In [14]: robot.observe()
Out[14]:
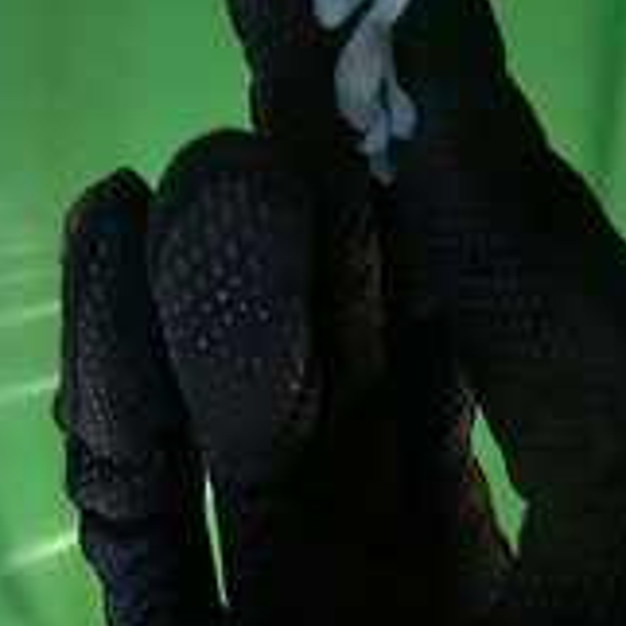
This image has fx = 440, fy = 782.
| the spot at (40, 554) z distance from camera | 72.3 cm. |
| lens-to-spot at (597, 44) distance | 83.6 cm. |
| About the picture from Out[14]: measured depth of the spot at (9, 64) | 64.7 cm. |
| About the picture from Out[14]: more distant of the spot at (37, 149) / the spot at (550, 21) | The spot at (550, 21). |
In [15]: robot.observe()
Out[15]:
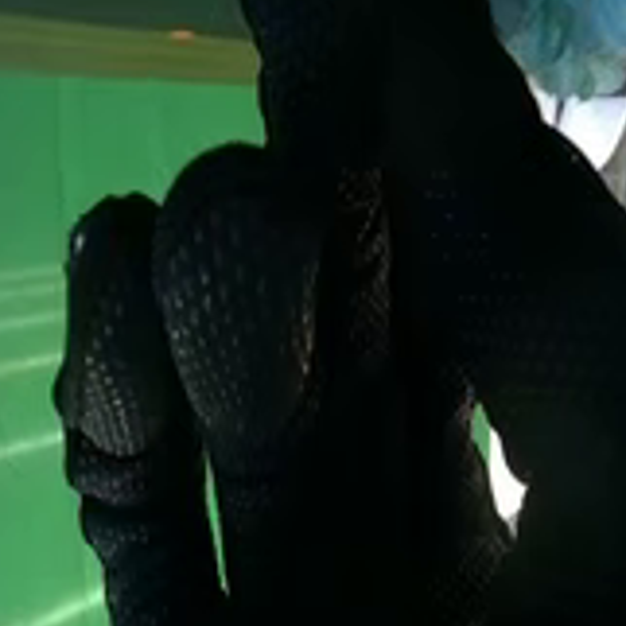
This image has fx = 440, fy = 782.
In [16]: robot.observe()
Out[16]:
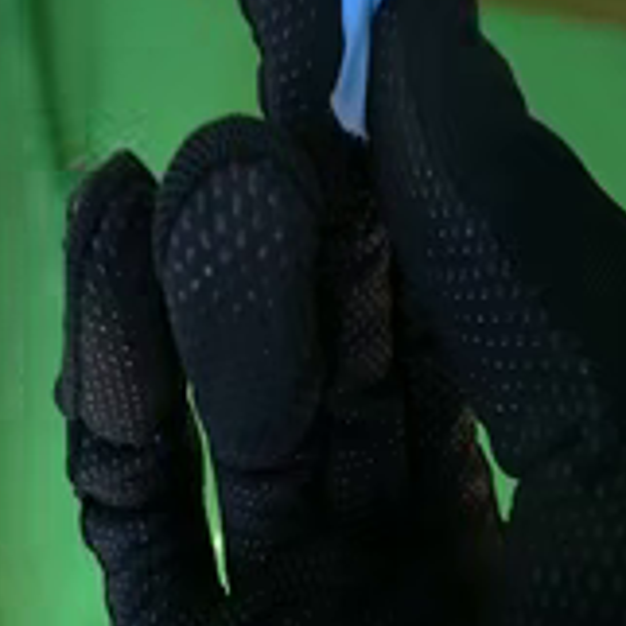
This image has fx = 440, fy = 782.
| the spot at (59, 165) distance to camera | 69.8 cm. |
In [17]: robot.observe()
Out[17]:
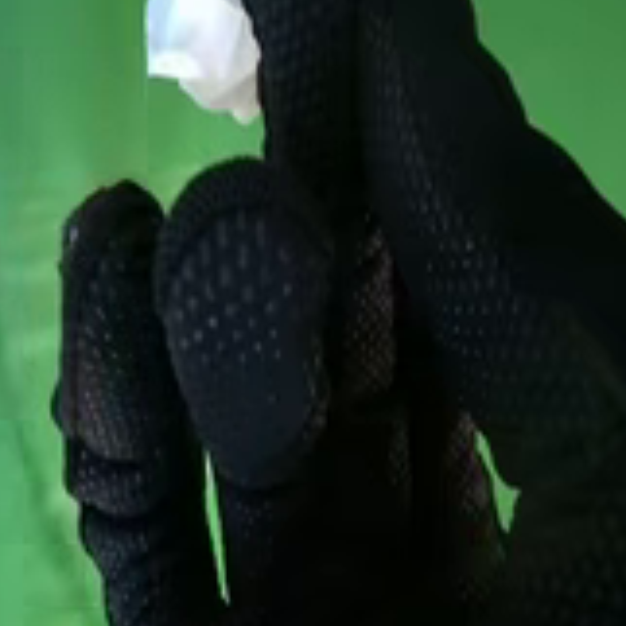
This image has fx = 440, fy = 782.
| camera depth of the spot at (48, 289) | 67.4 cm. |
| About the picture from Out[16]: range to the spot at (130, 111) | 69.8 cm. |
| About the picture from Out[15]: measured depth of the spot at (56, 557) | 67.5 cm. |
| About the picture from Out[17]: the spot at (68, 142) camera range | 65.6 cm. |
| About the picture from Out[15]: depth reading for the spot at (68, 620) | 68.8 cm. |
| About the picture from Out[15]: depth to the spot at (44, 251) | 64.8 cm. |
